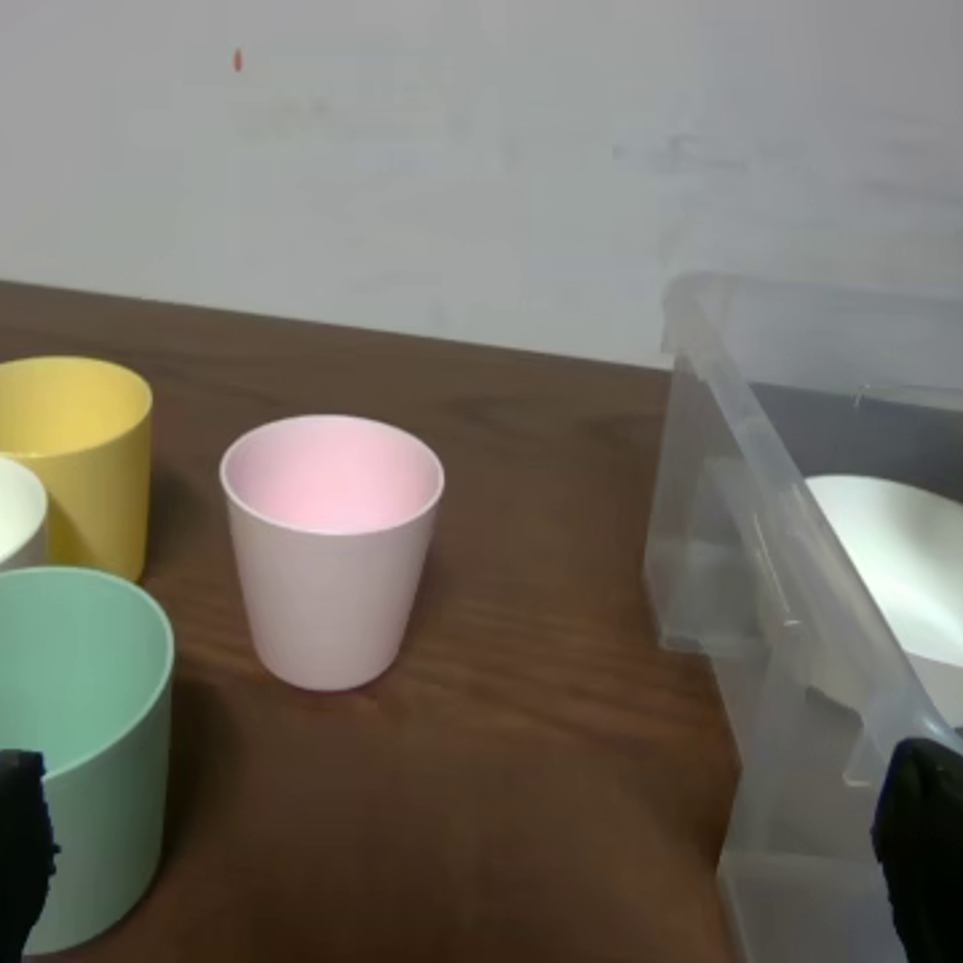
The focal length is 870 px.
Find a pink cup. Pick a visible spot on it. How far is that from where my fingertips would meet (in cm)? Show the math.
Where the fingertips would meet: at (439, 791), depth ≈ 9.5 cm
Pink cup: at (330, 480), depth ≈ 34.2 cm
Ahead = object depth - fingertip depth = 34.2 - 9.5 = 24.7 cm
Right of the fingertips ≈ -4.5 cm
Down from the fingertips ≈ -3.5 cm
Straight-line distance = √(ahead² + right² + down²) = √(24.7² + (-4.5)² + (-3.5)²) = 25.3 cm
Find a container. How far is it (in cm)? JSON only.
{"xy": [835, 383], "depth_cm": 37.6}
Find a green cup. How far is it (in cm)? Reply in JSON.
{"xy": [22, 664], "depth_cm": 25.4}
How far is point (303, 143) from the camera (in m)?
0.563
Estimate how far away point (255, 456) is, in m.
0.317
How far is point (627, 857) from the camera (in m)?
0.283
